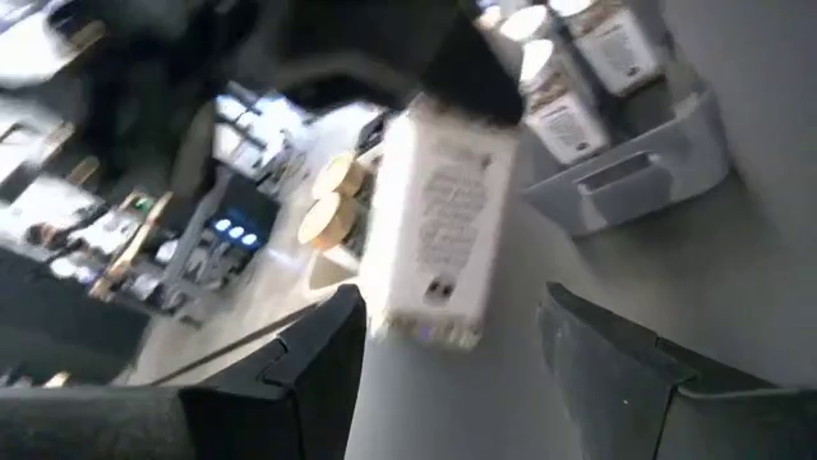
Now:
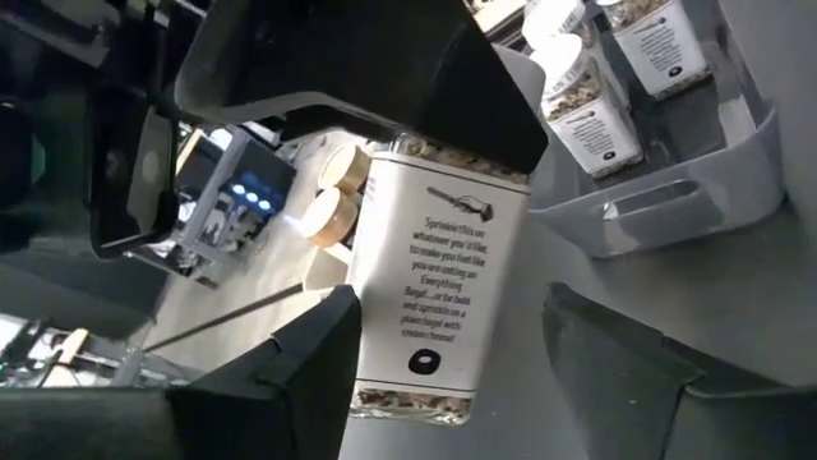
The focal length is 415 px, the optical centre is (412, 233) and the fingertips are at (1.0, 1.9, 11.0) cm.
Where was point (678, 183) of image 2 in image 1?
[639, 155]
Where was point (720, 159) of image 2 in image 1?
[672, 128]
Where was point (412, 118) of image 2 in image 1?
[419, 66]
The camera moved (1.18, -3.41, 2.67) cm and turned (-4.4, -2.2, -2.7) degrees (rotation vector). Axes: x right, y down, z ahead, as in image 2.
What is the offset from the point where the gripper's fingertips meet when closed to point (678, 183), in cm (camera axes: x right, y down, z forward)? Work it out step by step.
Match in image 1: (639, 155)
Lens distortion: small
Corrected for the turn = (639, 155) rotated by (4.4, 2.2, 2.7) degrees = (669, 131)
Disparity in y = 131 - 183 = -52 px
Pixels from centre = 131 - 233 = -102 px
Depth = (focal length * move down - pixels from centre * move ahead) / disparity = (415 * (-3.41) - (-102) * 2.67) / (-52) = (-1415.15 - (-272.34)) / (-52) = -1142.81 / (-52) = 22.0 cm
Right of the camera = (x - centre x) * depth / focal length = (678 - 412) * 22.0 / 415 = 14.1 cm
Down from the camera = (y - centre y) * depth / focal length = (183 - 233) * 22.0 / 415 = -2.7 cm
Offset = (right, down, depth) - fingertips = (14.1, -2.7, 22.0) - (1.0, 1.9, 11.0) = (13.1, -4.6, 11.0) cm
Between the fingers? no
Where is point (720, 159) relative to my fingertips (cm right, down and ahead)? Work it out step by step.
Match in image 1: (672, 128)
Lens distortion: small
Corrected for the turn = (672, 128) rotated by (4.4, 2.2, 2.7) degrees = (707, 104)
Disparity in y = 104 - 159 = -55 px
Pixels from centre = 104 - 233 = -129 px
Depth = (focal length * move down - pixels from centre * move ahead) / disparity = (415 * (-3.41) - (-129) * 2.67) / (-55) = (-1415.15 - (-344.43)) / (-55) = -1070.72 / (-55) = 19.5 cm
Right of the camera: about 14.7 cm
Down from the camera: about -3.6 cm
Offset = (right, down, depth) - fingertips = (14.7, -3.6, 19.5) - (1.0, 1.9, 11.0) = (13.7, -5.5, 8.5) cm
Between the fingers? no
